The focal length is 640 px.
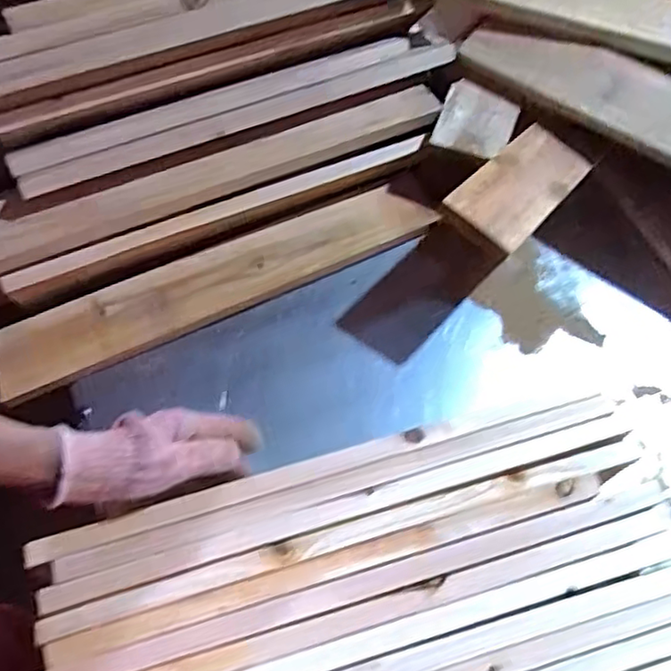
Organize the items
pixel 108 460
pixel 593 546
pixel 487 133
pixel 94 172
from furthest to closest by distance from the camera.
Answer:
1. pixel 487 133
2. pixel 94 172
3. pixel 593 546
4. pixel 108 460

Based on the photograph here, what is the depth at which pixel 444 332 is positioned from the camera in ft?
2.222

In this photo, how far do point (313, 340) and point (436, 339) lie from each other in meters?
0.129

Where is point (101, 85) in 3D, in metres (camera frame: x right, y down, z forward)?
(-0.230, -0.244, 0.625)

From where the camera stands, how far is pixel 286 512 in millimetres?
501

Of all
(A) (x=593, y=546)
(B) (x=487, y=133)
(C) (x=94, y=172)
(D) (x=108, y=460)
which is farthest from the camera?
(B) (x=487, y=133)

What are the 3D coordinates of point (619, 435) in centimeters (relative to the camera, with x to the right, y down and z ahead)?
(24.5, 8.6, 55.4)

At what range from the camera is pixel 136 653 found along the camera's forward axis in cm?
44.8

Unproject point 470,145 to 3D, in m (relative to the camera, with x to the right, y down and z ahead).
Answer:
(0.146, -0.205, 0.696)

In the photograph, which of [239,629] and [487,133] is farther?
[487,133]

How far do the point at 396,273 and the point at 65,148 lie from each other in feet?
1.189

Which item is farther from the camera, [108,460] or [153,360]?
[153,360]

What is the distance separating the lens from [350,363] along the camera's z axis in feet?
2.163

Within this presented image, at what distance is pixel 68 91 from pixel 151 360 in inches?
10.79

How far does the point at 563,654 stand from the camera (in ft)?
1.532

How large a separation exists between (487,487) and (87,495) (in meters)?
0.313

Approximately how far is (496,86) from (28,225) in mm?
508

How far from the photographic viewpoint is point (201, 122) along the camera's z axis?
65.0 cm

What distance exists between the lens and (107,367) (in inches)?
24.68

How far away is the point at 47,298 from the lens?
640 mm

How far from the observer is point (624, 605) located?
486mm

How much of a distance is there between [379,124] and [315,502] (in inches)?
16.36

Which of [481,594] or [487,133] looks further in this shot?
[487,133]
